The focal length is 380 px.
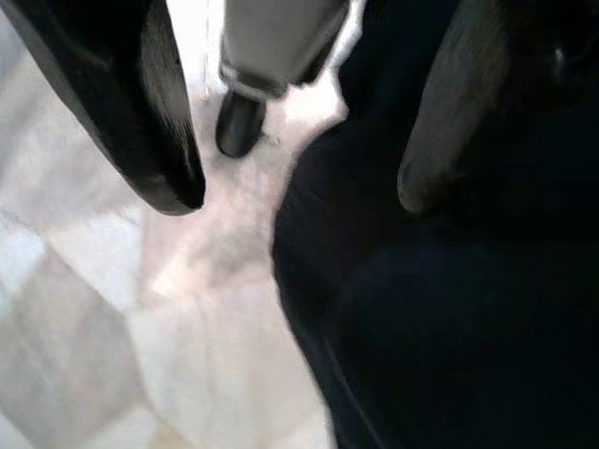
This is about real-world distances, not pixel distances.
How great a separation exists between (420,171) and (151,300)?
64.0cm

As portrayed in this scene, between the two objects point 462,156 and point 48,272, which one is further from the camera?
point 48,272

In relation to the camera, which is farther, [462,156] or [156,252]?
[156,252]

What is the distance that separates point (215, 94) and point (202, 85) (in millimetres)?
26

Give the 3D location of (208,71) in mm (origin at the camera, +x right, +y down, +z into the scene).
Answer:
(-152, -252, 635)

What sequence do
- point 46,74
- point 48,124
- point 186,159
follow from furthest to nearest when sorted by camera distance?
1. point 48,124
2. point 186,159
3. point 46,74

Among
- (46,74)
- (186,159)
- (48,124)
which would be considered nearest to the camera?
(46,74)

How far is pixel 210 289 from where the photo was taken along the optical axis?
2.136 feet

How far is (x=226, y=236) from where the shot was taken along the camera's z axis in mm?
647

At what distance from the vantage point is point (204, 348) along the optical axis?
2.154ft

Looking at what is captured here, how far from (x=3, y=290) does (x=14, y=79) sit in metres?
0.351

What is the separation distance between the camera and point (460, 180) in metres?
0.079

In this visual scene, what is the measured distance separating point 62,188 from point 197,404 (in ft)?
1.424

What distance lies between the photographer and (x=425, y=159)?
8.7 centimetres

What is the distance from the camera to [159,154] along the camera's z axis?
0.222ft

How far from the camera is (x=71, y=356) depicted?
0.646 m

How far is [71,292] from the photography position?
640 millimetres

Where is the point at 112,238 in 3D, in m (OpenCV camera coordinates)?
(-0.315, 0.023, 0.639)

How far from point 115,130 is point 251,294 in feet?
2.004

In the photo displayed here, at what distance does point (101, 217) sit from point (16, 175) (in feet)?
0.507

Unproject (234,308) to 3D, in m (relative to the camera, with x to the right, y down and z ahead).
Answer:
(-0.113, 0.144, 0.655)

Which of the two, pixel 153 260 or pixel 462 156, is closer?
pixel 462 156

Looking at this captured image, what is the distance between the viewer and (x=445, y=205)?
0.283ft
